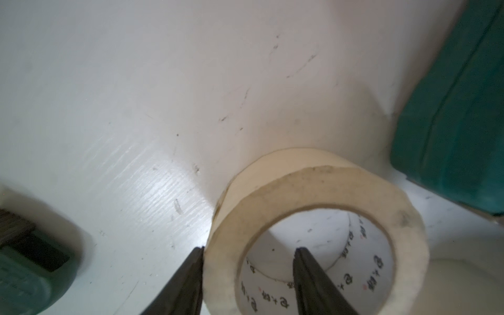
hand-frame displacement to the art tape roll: 6.8 centimetres to the right, then 0.3 centimetres up, then 1.7 centimetres forward
